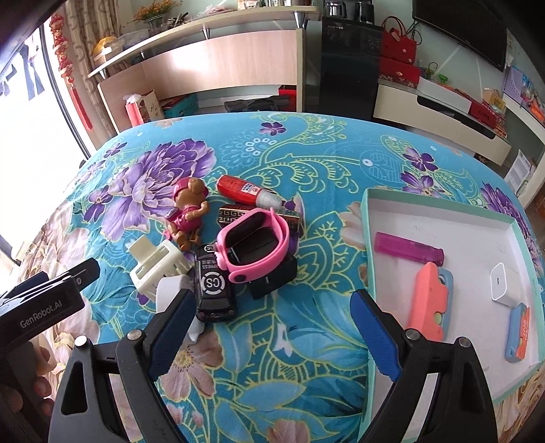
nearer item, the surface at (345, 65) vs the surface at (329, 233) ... The surface at (329, 233).
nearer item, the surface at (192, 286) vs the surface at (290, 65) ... The surface at (192, 286).
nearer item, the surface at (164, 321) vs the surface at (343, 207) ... The surface at (164, 321).
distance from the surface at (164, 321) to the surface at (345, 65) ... 1253mm.
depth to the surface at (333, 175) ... 246mm.
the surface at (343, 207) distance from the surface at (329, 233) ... 39mm.
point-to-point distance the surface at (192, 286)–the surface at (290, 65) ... 1378mm.
